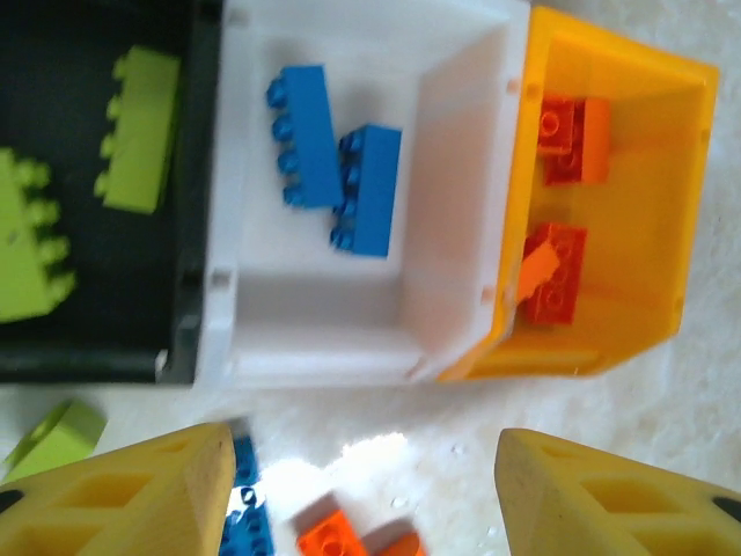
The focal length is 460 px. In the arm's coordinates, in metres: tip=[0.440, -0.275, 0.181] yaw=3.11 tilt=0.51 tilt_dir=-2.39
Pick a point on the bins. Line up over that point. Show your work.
Bins: pixel (463, 116)
Spot straight below the gripper: (260, 325)
Gap right in the picture ≈ 0.090 m
Gap up in the picture ≈ 0.100 m
Picture right, in the arm's axes = (cos(yaw), sin(yaw)) = (cos(3.11), sin(3.11)) = (-1.000, 0.032)
Picture up, in the arm's axes = (-sin(yaw), cos(yaw)) = (-0.032, -1.000)
Move = gap right · picture right + gap up · picture up = 0.090 · (-1.000, 0.032) + 0.100 · (-0.032, -1.000) = (-0.093, -0.097) m
Goal = tip + move = (0.440, -0.275) + (-0.093, -0.097) = (0.347, -0.372) m
Distance to move = √((-0.093)² + (-0.097)²) = 0.134 m
Already lined up (within 0.02 m)? 0.134 ≥ 0.02, so no
